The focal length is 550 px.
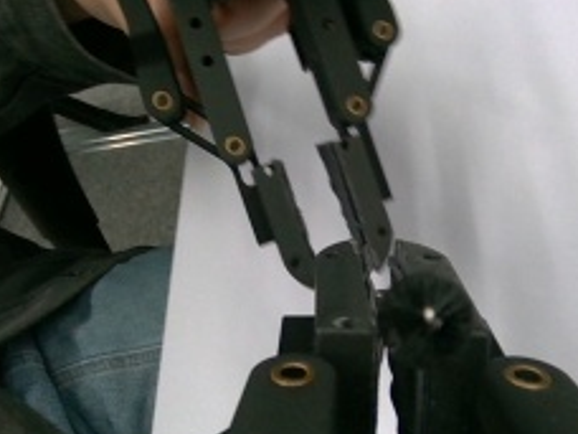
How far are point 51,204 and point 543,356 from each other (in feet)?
1.53

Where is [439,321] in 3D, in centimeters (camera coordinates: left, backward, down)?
(-2.2, -7.8, 1.5)

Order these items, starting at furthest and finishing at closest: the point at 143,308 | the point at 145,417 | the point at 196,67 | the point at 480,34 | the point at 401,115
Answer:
1. the point at 143,308
2. the point at 145,417
3. the point at 480,34
4. the point at 401,115
5. the point at 196,67

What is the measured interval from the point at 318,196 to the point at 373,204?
0.377 feet

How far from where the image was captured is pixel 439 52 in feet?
1.03

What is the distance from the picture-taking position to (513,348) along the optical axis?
0.21m

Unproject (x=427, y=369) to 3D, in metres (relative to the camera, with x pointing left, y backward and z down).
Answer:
(-0.019, -0.073, 0.021)

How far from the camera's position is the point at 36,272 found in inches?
16.08

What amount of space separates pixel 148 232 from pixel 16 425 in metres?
0.84

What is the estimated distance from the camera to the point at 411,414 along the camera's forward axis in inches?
2.95

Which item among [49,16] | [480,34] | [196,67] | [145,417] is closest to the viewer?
[196,67]

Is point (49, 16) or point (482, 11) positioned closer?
point (49, 16)

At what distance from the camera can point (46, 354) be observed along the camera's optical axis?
0.36 m

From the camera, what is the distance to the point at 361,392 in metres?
0.08

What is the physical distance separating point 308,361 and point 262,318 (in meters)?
0.17

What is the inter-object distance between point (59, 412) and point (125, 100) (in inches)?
41.86

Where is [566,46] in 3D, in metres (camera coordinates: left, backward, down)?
(-0.151, -0.294, -0.092)

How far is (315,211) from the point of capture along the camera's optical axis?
27.1 centimetres

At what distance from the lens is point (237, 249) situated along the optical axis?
27.1cm

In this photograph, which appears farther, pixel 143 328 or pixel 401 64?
pixel 143 328

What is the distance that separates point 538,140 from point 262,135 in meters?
0.14

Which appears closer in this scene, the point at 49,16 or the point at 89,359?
the point at 49,16

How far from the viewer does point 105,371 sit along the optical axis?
35.5 centimetres
